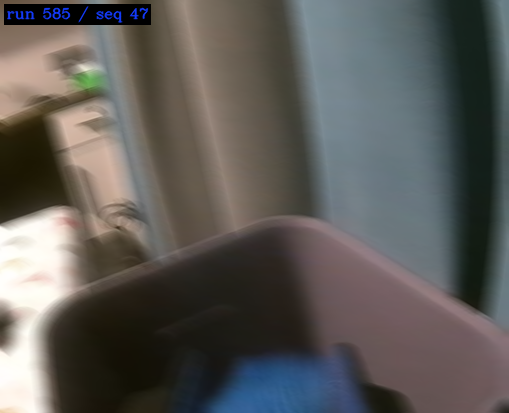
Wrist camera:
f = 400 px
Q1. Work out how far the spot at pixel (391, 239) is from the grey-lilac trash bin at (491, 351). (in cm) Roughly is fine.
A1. 10 centimetres

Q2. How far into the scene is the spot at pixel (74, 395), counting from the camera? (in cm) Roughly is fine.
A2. 22 centimetres

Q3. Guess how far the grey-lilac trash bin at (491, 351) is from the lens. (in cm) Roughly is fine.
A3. 18 centimetres

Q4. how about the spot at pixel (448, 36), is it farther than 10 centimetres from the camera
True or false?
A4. true

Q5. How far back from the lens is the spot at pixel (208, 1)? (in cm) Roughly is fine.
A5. 31 centimetres

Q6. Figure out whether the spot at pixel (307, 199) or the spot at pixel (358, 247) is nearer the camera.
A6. the spot at pixel (358, 247)

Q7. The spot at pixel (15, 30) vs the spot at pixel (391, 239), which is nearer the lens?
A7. the spot at pixel (391, 239)

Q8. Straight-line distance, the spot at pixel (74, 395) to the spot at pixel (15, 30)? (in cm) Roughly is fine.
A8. 196 centimetres

